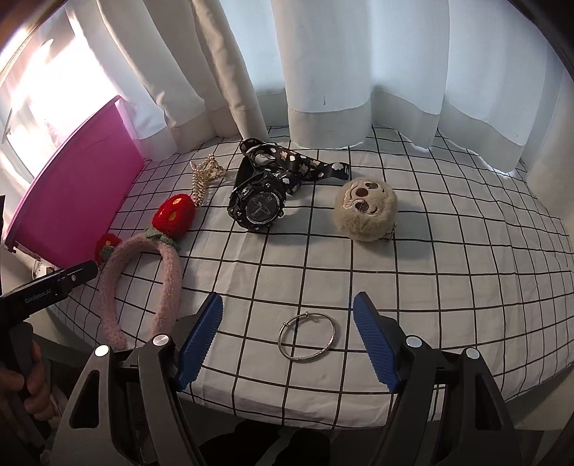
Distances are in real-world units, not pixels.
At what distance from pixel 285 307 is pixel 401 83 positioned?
1.163ft

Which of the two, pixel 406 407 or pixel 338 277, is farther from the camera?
pixel 338 277

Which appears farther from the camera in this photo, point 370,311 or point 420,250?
point 420,250

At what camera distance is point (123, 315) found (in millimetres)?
223

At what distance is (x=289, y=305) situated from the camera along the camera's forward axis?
0.205 m

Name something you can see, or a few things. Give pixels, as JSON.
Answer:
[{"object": "bangle", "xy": [307, 336]}]

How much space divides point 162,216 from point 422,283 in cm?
31.1

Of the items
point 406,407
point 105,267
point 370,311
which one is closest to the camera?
point 406,407

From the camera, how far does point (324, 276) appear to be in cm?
21.4

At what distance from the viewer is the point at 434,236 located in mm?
211

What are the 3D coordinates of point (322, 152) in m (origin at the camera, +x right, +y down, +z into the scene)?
(0.051, -0.139, 0.310)

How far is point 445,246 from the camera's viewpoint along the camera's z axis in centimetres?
20.4

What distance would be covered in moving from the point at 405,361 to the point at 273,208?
0.203 m

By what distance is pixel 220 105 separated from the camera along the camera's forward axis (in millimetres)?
319

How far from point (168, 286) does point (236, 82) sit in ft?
0.921

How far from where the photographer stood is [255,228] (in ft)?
0.788

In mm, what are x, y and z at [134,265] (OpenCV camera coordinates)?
(-221, 30, 261)

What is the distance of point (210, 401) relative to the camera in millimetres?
166
